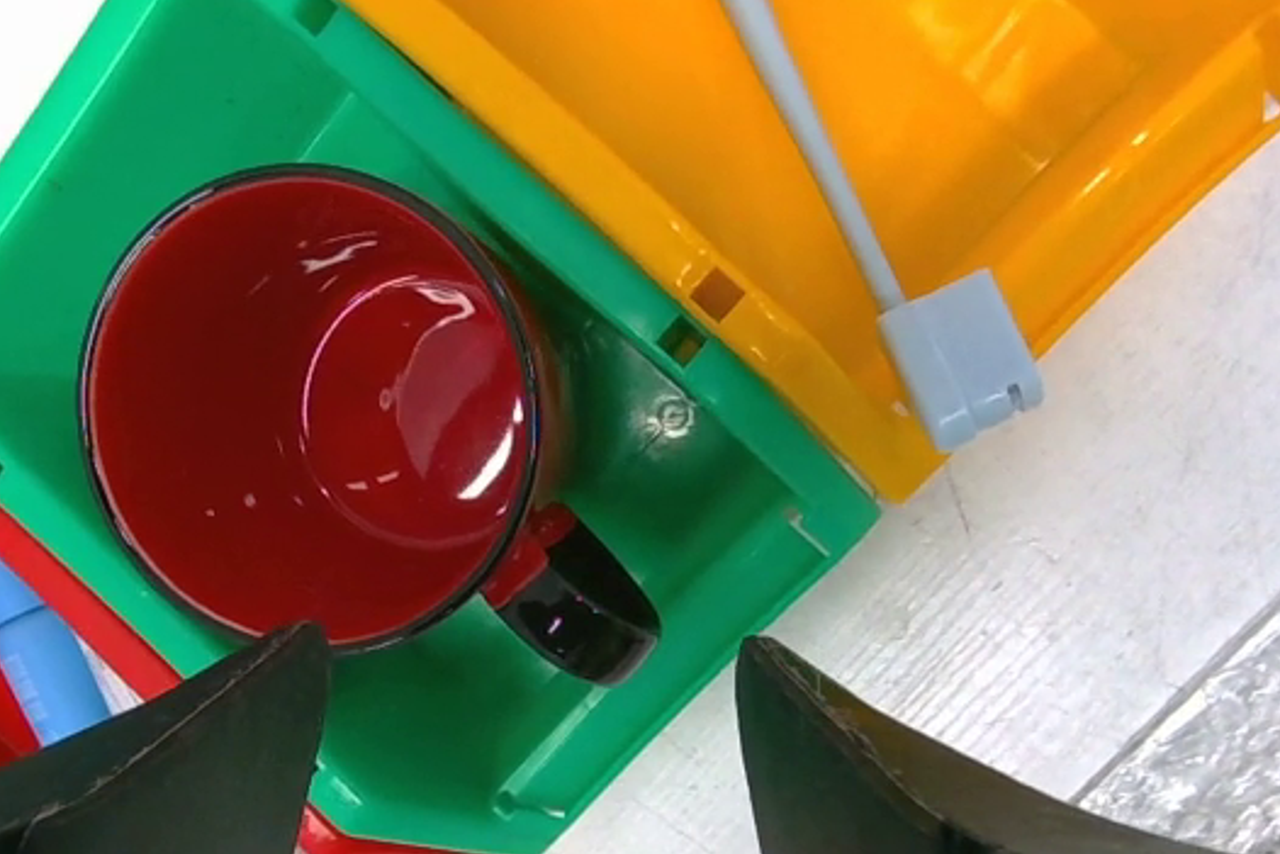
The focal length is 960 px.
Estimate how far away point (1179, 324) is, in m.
0.22
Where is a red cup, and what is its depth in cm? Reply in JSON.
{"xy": [324, 417], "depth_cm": 21.3}
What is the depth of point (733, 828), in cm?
25.9
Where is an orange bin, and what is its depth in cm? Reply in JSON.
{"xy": [1033, 105], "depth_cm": 21.4}
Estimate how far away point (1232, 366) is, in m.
0.22
